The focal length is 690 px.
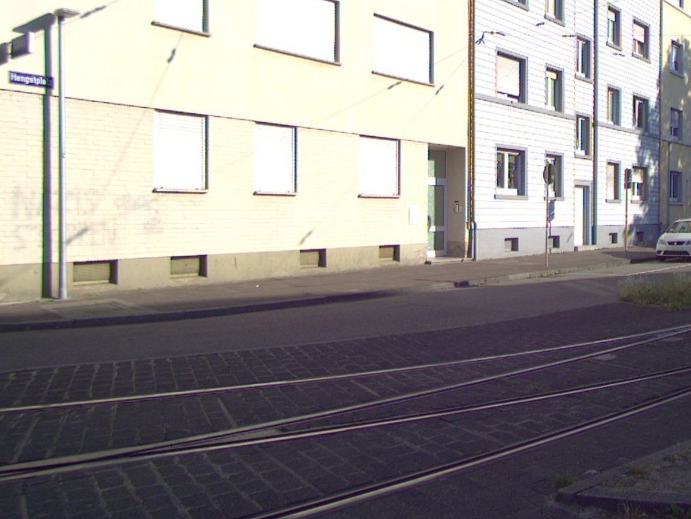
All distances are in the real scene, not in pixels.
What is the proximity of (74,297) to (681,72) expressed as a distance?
29485 mm

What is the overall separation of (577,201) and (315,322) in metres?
18.0

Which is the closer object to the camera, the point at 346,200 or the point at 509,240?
the point at 346,200

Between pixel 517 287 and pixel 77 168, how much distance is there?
8.78 metres

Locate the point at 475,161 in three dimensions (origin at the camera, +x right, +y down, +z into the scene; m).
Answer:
(3.85, -2.77, 19.84)

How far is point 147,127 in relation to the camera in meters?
13.1

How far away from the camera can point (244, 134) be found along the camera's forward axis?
573 inches

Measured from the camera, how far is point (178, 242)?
1370 centimetres

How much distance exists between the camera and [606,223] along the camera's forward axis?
85.3ft

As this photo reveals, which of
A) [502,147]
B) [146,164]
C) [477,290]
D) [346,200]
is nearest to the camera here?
[146,164]

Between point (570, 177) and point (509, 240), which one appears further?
point (570, 177)

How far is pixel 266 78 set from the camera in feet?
48.6

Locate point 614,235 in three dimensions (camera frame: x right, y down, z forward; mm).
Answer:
(10989, -922, 26877)

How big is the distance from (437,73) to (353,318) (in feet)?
34.3

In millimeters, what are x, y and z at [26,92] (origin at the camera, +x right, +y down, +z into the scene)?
(-5116, -2615, 11698)

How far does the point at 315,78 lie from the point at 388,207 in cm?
377

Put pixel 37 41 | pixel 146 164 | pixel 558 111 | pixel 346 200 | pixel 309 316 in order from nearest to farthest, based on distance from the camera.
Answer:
1. pixel 309 316
2. pixel 37 41
3. pixel 146 164
4. pixel 346 200
5. pixel 558 111

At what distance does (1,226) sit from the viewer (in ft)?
38.2

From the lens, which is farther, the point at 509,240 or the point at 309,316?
the point at 509,240

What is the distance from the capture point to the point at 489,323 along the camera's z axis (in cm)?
892

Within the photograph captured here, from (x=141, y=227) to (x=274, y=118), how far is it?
372 centimetres

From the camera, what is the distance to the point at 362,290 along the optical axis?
13618 mm

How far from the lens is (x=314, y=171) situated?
52.0 feet
